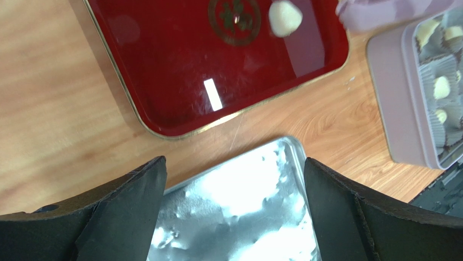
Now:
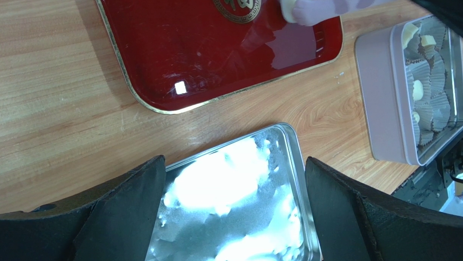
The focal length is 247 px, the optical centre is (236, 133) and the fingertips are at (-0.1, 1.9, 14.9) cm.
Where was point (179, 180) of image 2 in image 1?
[190, 194]
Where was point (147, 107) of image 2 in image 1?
[154, 134]
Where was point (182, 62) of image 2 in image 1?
[187, 90]
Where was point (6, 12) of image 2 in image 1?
[39, 70]
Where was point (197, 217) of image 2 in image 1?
[207, 227]
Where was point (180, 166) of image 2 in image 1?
[190, 183]
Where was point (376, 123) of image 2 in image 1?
[393, 126]
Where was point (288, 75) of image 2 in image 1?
[293, 89]
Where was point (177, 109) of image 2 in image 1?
[183, 133]
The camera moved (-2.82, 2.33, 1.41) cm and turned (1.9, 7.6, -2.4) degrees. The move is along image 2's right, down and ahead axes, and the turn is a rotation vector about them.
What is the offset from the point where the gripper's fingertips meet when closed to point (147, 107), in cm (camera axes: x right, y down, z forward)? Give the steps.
In image 1: (154, 134)
Lens distortion: small
Without the rotation = (154, 134) rotated by (-1.9, -7.6, 2.4) degrees = (116, 138)
Shift in x = 116 - 147 = -31 px
Pixels from centre = 116 - 236 = -120 px
Depth = (focal length × move right - pixels from centre × move ahead) / shift = (247 × (-2.82) - (-120) × 1.41) / (-31) = (-696.54 - (-169.2)) / (-31) = -527.34 / (-31) = 17.0 cm
Right of the camera = (x - centre x) × depth / focal length = (147 - 236) × 17.0 / 247 = -6.1 cm
Down from the camera = (y - centre y) × depth / focal length = (107 - 133) × 17.0 / 247 = -1.8 cm
From the fingertips = (right, down, depth) - fingertips = (-6.1, -1.8, 17.0) - (-0.1, 1.9, 14.9) = (-6.0, -3.7, 2.1) cm
Would closing now pinch that exact spot? no
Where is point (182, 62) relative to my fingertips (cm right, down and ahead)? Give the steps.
In image 1: (187, 90)
Lens distortion: small
Without the rotation = (187, 90) rotated by (-1.9, -7.6, 2.4) degrees = (154, 94)
Shift in y = 94 - 62 = 32 px
Pixels from centre = 94 - 133 = -39 px
Depth = (focal length × move down - pixels from centre × move ahead) / shift = (247 × 2.33 - (-39) × 1.41) / 32 = (575.51 - (-54.99)) / 32 = 630.5 / 32 = 19.7 cm
Right of the camera = (x - centre x) × depth / focal length = (182 - 236) × 19.7 / 247 = -4.3 cm
Down from the camera = (y - centre y) × depth / focal length = (62 - 133) × 19.7 / 247 = -5.7 cm
From the fingertips = (right, down, depth) - fingertips = (-4.3, -5.7, 19.7) - (-0.1, 1.9, 14.9) = (-4.2, -7.6, 4.8) cm
Would closing now pinch that exact spot? no
